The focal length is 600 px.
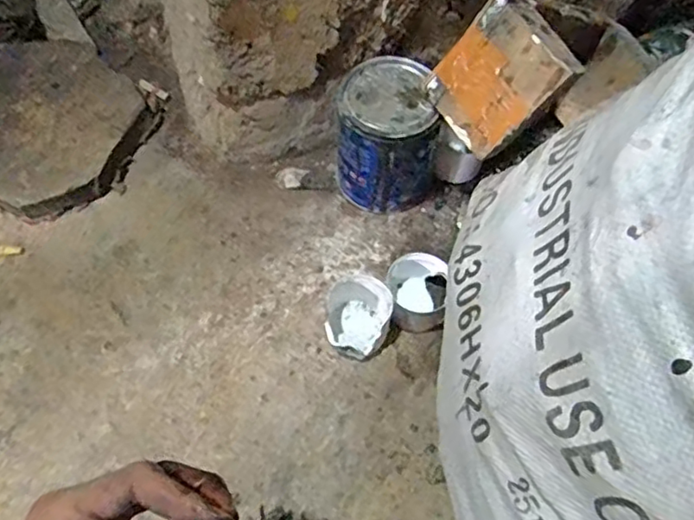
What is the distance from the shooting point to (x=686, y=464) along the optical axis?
0.25 metres

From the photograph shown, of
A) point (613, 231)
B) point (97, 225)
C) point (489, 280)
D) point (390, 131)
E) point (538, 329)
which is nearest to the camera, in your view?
point (613, 231)

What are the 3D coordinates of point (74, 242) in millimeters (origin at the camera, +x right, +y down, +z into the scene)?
(-290, -19, 640)

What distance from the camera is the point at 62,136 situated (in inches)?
26.20

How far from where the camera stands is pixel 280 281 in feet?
2.08

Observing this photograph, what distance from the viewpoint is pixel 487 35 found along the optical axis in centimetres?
52.5

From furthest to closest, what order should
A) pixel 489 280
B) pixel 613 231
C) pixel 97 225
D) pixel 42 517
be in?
pixel 97 225, pixel 489 280, pixel 613 231, pixel 42 517

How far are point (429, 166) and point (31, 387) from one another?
454 mm

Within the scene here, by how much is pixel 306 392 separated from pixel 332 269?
0.448ft

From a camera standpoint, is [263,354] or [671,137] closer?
[671,137]

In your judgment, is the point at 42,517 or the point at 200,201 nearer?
the point at 42,517

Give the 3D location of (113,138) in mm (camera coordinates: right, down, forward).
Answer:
(-262, -136, 676)

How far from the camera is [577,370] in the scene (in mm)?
296

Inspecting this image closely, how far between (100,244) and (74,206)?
55 millimetres

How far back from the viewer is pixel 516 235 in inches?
15.03

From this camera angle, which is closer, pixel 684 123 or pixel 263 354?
pixel 684 123

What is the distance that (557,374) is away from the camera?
1.011ft

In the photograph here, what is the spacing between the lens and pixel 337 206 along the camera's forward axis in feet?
2.27

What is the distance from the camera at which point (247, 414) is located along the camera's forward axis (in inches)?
22.15

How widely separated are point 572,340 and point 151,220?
0.50 meters

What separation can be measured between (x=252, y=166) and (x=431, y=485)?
398 mm

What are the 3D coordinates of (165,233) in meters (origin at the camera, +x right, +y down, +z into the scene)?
(-0.198, -0.029, 0.657)

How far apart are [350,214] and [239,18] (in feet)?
0.78
